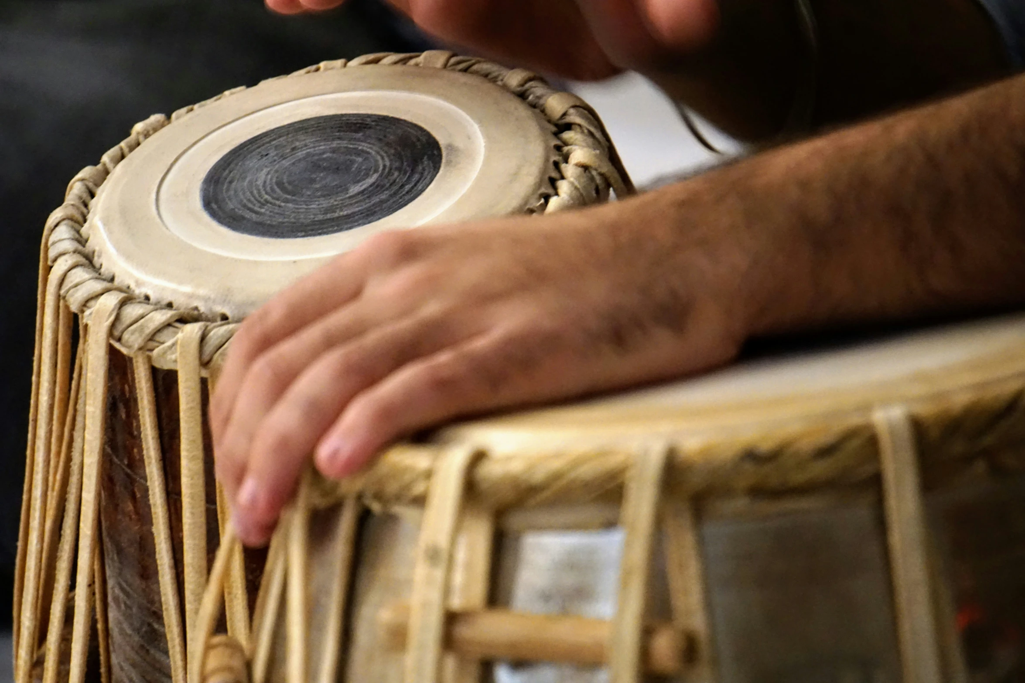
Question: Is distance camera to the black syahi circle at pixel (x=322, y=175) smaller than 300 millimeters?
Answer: no

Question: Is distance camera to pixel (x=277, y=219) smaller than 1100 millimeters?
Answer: yes

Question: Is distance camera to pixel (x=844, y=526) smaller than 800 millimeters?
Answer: yes

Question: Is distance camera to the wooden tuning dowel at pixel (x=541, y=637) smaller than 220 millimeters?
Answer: no

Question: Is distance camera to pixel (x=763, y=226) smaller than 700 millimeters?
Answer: yes

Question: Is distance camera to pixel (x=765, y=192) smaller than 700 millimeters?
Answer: yes

